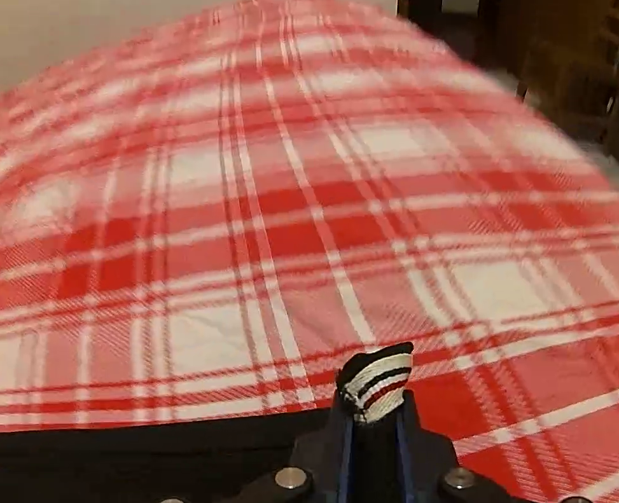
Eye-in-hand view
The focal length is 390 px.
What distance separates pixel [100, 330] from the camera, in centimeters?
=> The distance from the camera to pixel [100, 330] is 21.3 cm.
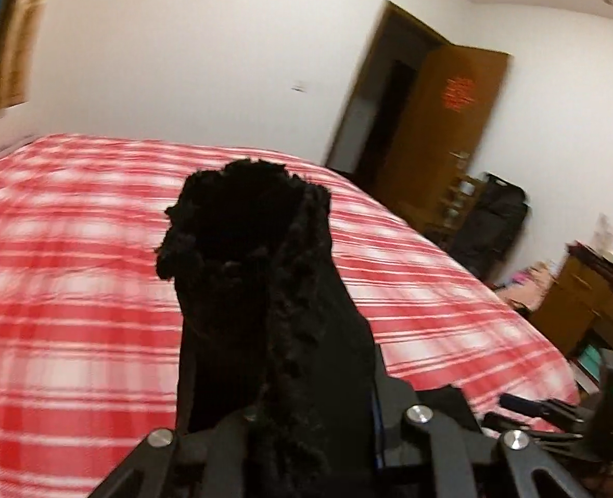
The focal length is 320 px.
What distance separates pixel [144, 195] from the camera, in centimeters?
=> The distance from the camera to pixel [144, 195] is 71.2 cm.
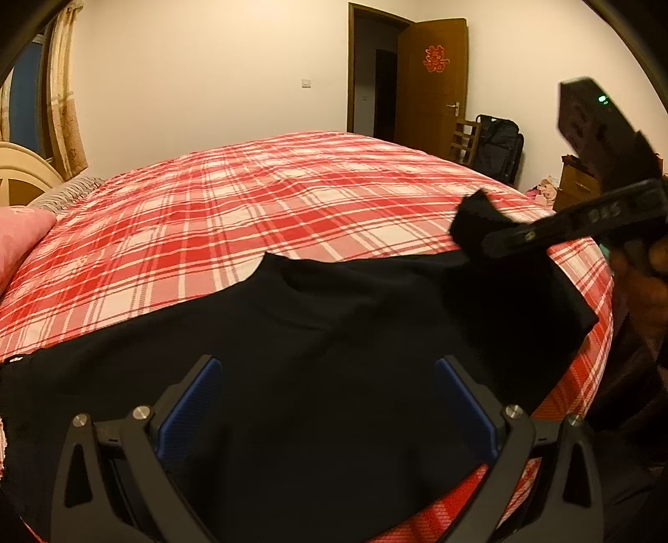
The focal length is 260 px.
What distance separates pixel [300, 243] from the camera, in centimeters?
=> The distance from the camera to pixel [300, 243] is 30.7 cm.
